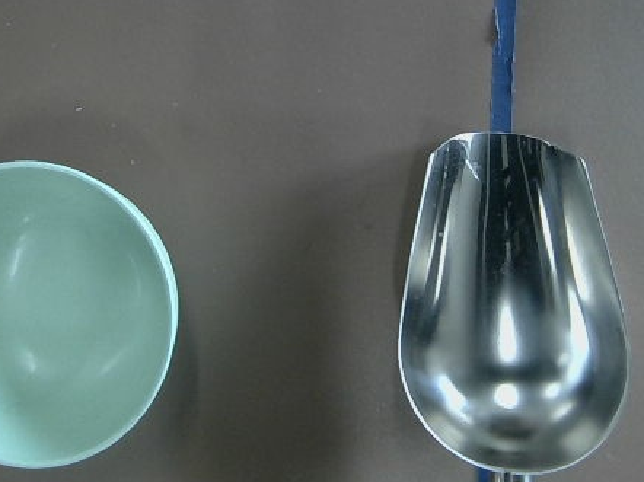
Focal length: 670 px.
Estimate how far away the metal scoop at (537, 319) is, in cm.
29.4
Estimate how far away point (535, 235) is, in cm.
30.8
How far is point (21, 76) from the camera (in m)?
0.36
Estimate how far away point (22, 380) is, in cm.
34.3
